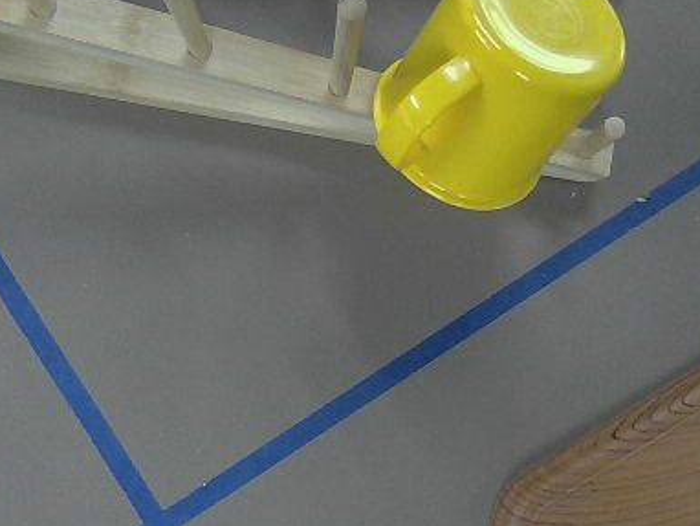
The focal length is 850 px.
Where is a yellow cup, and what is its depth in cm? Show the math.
Position in the image: (515, 55)
Edges: (426, 25), (569, 131)
Size in the image = sqrt((569 - 426)**2 + (131 - 25)**2) = 178 px
True size ~ 6.2 cm
Distance from the camera = focal length * true size / size in the image = 850 * 6.2 / 178 = 29.6 cm
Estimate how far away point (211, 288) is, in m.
0.39
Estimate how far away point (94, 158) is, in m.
0.39
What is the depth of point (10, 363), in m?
0.38
